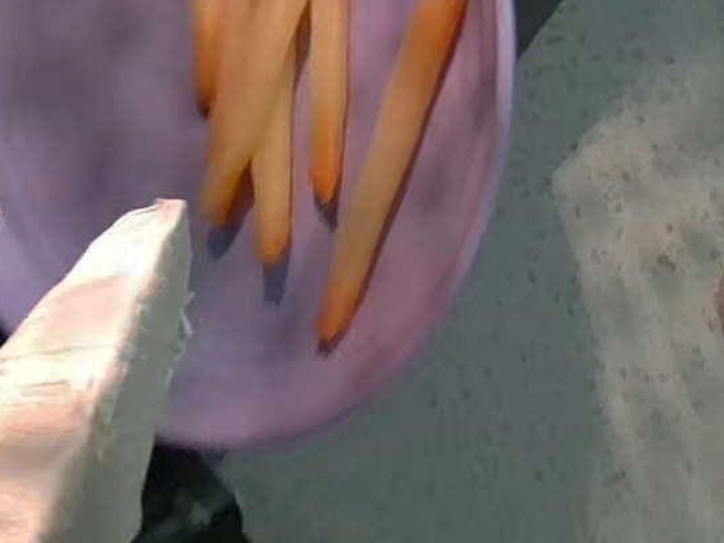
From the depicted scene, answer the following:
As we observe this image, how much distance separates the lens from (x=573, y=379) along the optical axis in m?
0.27

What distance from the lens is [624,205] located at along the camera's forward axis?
254 millimetres

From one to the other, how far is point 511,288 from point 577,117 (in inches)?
2.26

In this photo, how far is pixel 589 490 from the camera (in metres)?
0.28

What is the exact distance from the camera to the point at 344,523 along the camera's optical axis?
328mm

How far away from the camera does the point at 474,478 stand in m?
0.30

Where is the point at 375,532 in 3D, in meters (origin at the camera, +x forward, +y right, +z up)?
(0.322, 0.005, -0.098)

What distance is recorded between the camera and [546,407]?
279 mm

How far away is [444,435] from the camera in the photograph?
299mm

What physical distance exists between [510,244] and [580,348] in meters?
0.04

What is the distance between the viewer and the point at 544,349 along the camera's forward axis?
10.84 inches

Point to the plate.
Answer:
[50,72]

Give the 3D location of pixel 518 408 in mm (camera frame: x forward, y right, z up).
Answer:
(284, 51, -45)
